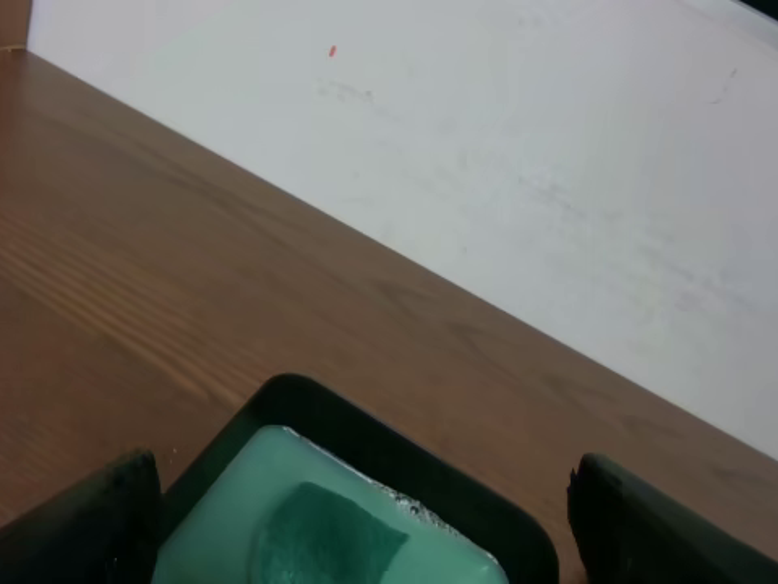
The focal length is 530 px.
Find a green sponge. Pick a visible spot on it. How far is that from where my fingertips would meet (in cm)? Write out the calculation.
Where the fingertips would meet: pixel (362, 479), depth ≈ 9.5 cm
Green sponge: pixel (324, 544), depth ≈ 24.0 cm
Ahead = object depth - fingertip depth = 24.0 - 9.5 = 14.5 cm
Right of the fingertips ≈ -1.8 cm
Down from the fingertips ≈ 8.1 cm
Distance = √(ahead² + right² + down²) = √(14.5² + (-1.8)² + 8.1²) = 16.7 cm
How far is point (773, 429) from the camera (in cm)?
60.9
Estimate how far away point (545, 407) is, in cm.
49.1
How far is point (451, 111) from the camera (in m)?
0.55
